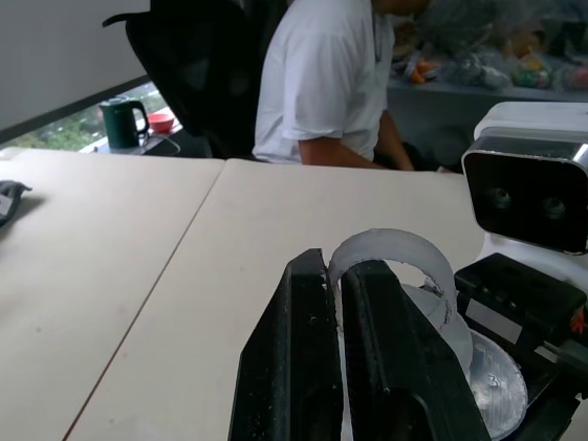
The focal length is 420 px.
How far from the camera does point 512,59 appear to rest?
1.398m

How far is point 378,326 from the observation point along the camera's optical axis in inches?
2.69

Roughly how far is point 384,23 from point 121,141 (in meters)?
0.981

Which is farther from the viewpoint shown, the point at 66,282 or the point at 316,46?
the point at 316,46

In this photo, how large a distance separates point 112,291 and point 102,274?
0.099ft

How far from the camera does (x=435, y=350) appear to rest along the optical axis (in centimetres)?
6.6

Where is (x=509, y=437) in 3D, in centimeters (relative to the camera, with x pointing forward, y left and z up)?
(12.7, -6.8, -6.8)

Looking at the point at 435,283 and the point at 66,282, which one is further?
the point at 66,282

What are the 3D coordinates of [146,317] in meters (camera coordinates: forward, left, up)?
(0.361, 0.130, -0.086)

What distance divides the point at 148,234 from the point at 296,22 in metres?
0.582

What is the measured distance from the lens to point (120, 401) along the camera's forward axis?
0.286 metres

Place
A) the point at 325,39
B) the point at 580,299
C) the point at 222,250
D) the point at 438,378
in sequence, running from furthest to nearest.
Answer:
the point at 325,39 → the point at 222,250 → the point at 580,299 → the point at 438,378

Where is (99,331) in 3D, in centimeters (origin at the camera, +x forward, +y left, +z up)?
(34.3, 16.4, -9.4)

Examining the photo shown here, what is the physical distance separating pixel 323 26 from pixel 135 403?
2.473 feet

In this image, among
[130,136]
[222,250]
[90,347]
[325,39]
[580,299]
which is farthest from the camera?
[130,136]

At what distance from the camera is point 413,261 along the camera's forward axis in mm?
102

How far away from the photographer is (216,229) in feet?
1.615

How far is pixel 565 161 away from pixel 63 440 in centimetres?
31.1

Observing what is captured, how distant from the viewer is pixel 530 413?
13.0 cm

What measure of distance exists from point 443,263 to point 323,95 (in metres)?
0.767

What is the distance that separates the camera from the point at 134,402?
0.286 meters

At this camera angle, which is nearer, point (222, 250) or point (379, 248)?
point (379, 248)

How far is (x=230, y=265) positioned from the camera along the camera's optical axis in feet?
1.415
